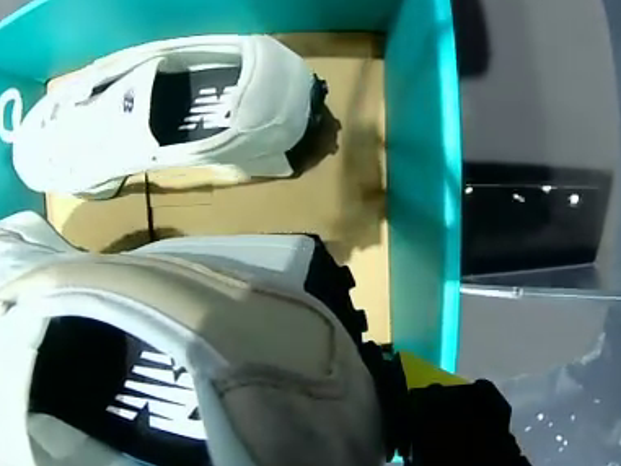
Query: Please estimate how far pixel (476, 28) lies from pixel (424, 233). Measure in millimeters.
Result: About 221 millimeters
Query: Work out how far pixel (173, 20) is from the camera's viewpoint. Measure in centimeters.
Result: About 20.9 centimeters
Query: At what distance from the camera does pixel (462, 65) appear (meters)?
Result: About 0.260 meters
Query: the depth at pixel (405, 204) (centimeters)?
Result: About 22.0 centimeters
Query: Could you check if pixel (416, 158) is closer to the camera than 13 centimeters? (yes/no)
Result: No
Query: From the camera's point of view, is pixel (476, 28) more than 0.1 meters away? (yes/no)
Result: Yes
